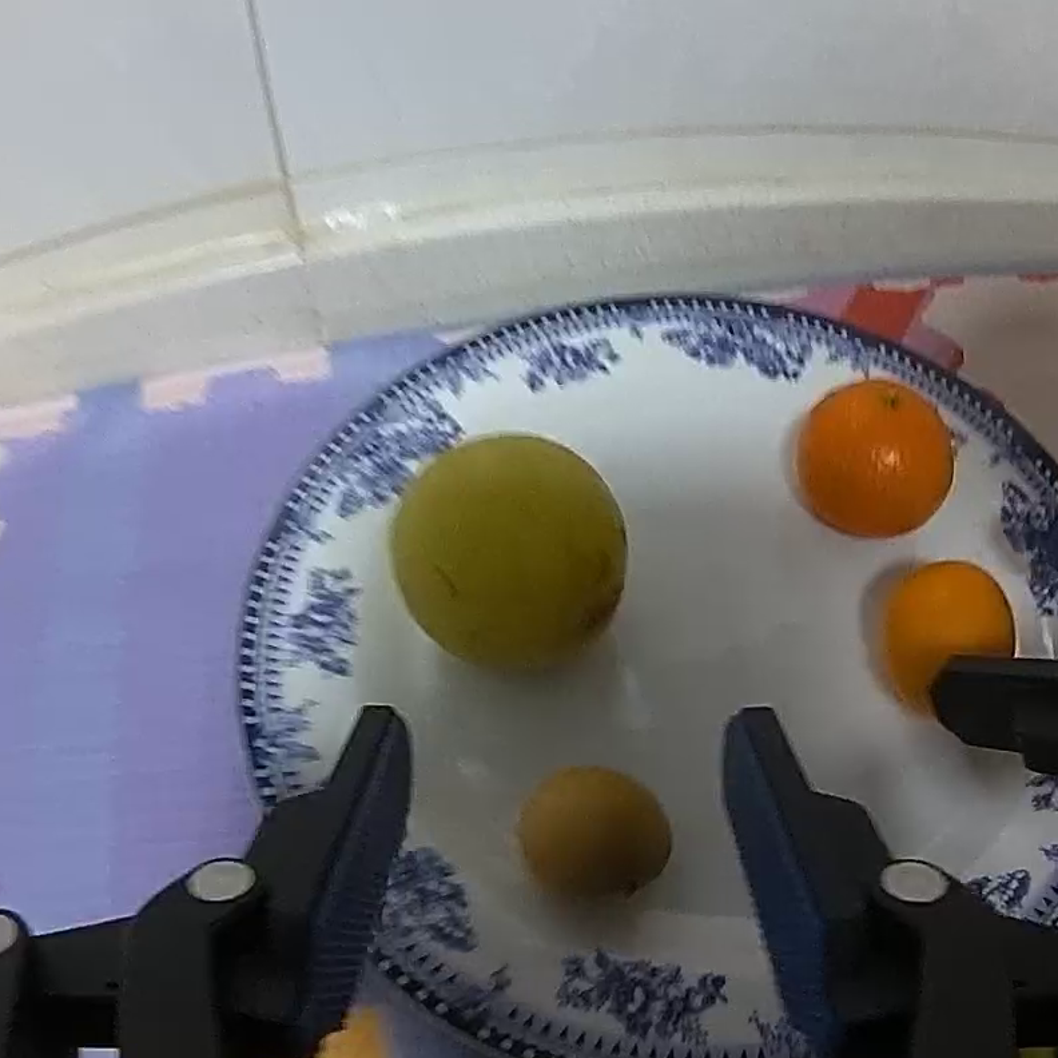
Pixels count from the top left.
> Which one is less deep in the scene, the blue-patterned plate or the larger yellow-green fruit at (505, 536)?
The larger yellow-green fruit.
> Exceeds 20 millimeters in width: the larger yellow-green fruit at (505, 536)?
Yes.
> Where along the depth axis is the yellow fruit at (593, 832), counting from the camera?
135 millimeters.
